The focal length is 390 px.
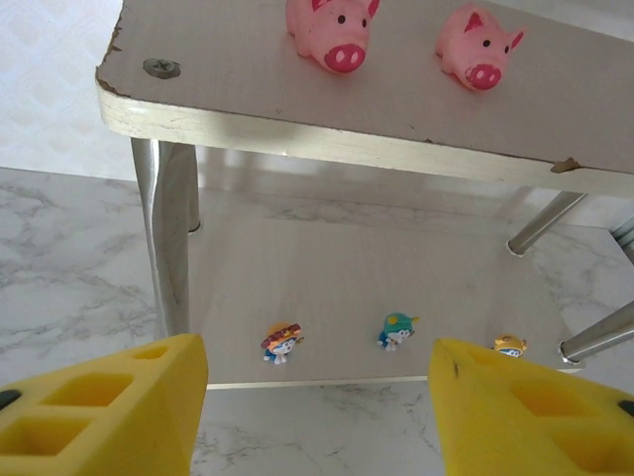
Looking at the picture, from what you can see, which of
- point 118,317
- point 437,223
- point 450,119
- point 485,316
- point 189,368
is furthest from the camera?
point 437,223

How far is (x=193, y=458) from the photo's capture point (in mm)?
360

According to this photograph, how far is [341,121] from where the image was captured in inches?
5.59

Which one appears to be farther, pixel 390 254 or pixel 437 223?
pixel 437 223

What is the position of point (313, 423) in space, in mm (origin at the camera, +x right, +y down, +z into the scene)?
(-2, 198, 408)

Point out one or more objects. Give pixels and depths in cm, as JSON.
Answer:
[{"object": "orange-topped figurine", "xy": [510, 344], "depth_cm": 41.0}]

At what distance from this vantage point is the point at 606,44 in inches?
12.48

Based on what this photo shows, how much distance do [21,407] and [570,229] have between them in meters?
0.884

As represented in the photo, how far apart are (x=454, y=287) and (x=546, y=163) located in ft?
1.139

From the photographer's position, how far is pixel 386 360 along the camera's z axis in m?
0.404

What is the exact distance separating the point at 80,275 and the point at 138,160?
35.6 cm

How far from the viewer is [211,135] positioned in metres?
0.133

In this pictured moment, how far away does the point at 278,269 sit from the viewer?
438 millimetres

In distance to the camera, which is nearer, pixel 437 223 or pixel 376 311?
pixel 376 311

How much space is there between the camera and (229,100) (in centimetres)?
13.2

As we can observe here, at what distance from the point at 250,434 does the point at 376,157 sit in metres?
0.339

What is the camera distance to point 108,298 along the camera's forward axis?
0.430m

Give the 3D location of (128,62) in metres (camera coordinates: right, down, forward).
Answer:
(-0.063, -0.058, 0.130)
